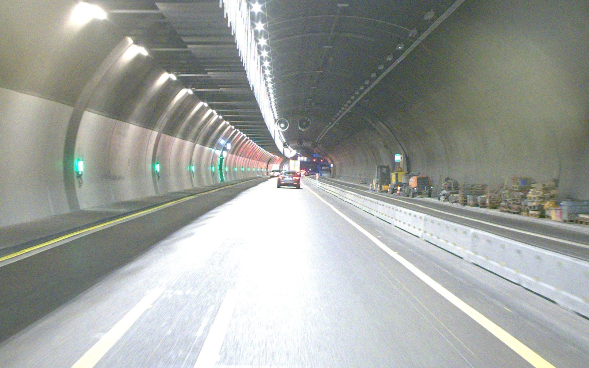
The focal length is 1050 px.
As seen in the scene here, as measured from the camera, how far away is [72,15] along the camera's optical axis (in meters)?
23.1

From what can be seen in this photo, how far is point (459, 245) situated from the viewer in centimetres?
1959

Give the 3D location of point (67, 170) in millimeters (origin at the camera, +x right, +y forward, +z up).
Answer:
(-6256, 29158, 272)

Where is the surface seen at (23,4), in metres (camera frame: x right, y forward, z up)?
(-5.11, 19.93, 3.31)

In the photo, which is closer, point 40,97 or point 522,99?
point 40,97

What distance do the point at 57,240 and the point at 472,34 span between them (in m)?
24.4

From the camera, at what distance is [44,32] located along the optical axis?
886 inches

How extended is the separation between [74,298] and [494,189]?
41.5m

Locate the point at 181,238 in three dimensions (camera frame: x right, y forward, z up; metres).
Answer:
(-2.29, 21.59, -1.19)

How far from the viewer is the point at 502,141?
5202 centimetres

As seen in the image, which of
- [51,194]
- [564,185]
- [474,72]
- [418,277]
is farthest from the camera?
[474,72]

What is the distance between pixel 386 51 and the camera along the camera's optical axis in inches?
2166

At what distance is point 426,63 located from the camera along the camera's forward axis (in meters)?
53.3

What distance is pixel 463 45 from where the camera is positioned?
43610mm

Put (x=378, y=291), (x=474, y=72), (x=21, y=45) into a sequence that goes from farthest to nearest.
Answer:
(x=474, y=72) → (x=21, y=45) → (x=378, y=291)

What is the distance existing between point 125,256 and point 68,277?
10.3 ft

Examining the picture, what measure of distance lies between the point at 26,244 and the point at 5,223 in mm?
4151

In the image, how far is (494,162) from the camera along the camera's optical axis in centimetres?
5511

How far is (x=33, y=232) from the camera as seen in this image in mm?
21508

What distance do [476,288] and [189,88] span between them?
115ft

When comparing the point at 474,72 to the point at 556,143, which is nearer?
the point at 556,143

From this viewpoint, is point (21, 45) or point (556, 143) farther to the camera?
point (556, 143)

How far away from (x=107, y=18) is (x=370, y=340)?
708 inches
